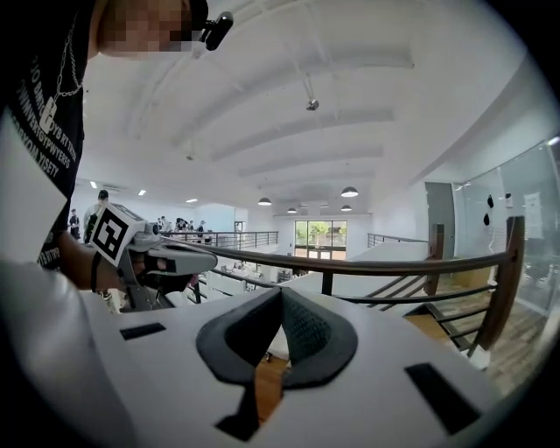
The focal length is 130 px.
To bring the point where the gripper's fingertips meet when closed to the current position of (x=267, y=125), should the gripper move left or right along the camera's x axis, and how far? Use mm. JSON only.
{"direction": "left", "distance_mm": 350}

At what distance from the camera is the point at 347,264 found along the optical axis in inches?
27.07

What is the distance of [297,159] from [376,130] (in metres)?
2.68

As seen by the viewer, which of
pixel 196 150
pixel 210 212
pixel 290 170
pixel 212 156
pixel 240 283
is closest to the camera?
pixel 240 283

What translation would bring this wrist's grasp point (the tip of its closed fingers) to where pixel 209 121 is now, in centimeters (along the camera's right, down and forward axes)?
(-172.1, -252.0, 237.6)

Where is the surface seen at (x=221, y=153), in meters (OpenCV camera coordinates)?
(-2.021, -2.379, 3.969)

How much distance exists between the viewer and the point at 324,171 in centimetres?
494.7

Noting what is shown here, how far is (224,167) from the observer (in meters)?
4.93

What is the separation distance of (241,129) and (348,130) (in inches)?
112.31

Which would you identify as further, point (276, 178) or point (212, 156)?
point (276, 178)

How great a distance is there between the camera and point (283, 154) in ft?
13.72

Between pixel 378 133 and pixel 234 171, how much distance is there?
5.27 meters

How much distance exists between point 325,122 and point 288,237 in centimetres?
526.5

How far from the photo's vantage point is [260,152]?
160.45 inches

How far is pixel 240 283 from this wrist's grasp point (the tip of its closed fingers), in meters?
0.87

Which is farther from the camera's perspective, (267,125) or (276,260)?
(267,125)

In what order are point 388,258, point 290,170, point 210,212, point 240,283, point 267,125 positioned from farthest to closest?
point 210,212 → point 290,170 → point 267,125 → point 388,258 → point 240,283

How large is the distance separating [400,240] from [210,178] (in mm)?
7013

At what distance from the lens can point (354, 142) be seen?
3.26 m

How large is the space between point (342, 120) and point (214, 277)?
387.5cm

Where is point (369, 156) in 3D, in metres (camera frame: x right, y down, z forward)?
(2.867, -2.184, 3.548)

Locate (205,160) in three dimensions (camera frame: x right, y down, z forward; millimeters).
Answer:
(-2769, -2291, 4160)

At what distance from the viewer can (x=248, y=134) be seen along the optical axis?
3197 millimetres

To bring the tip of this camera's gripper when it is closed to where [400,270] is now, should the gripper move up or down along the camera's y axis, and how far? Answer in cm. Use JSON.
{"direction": "down", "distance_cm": 20.8}

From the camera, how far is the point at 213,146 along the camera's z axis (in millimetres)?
3536

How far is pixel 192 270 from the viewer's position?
6.51 inches

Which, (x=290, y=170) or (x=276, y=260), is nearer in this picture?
(x=276, y=260)
